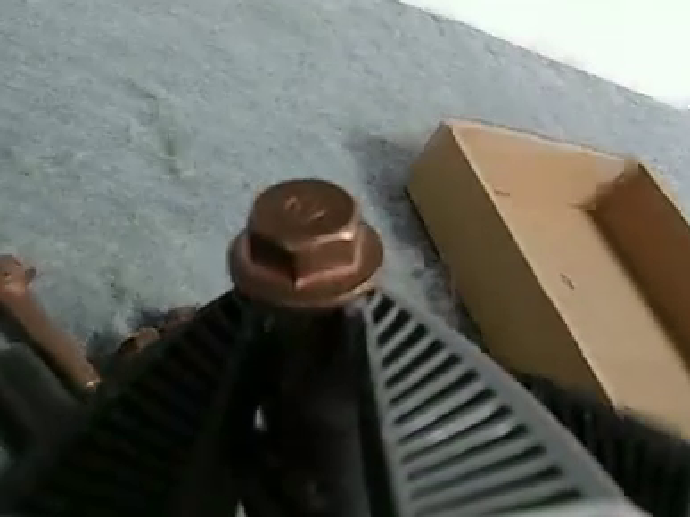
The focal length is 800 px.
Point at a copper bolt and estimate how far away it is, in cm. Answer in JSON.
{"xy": [307, 241], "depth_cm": 11.2}
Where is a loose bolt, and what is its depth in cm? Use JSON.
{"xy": [27, 312], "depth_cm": 23.6}
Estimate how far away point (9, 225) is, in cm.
25.3
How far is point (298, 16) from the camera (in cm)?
44.6
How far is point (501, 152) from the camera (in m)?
0.409
